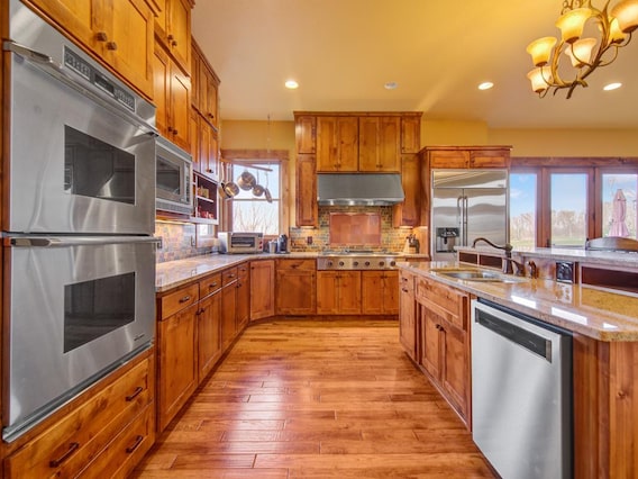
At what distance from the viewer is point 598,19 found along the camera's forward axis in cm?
199

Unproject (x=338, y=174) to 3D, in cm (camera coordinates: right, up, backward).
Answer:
(29, 93, -434)

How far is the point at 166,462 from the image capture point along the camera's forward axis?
1.59 meters

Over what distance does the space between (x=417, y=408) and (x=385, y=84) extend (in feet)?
11.1

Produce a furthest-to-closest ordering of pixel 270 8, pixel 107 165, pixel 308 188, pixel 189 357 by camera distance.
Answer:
pixel 308 188 > pixel 270 8 > pixel 189 357 > pixel 107 165

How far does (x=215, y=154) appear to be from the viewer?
3.27 m

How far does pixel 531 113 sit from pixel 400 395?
14.9 feet

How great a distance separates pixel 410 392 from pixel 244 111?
413cm

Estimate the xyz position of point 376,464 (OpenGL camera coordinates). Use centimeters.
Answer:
(30, -117, -156)

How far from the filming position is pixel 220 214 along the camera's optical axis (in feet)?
15.1

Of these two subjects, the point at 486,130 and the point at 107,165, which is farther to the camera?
the point at 486,130

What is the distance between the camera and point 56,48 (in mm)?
953

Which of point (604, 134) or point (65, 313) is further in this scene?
point (604, 134)

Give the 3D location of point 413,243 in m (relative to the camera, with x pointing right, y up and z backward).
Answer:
(1.43, -0.06, -4.51)

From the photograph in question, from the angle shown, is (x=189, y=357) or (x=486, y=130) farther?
(x=486, y=130)

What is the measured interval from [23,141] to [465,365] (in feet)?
7.03

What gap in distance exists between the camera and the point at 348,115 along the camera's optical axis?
14.2 ft

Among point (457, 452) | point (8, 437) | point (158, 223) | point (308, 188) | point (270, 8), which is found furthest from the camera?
point (308, 188)

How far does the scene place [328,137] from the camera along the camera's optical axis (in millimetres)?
4327

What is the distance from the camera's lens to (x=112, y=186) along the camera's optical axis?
4.05 feet

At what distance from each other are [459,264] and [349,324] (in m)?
1.70

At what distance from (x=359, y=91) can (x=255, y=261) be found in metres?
2.53

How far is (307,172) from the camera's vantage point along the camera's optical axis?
4.38 metres
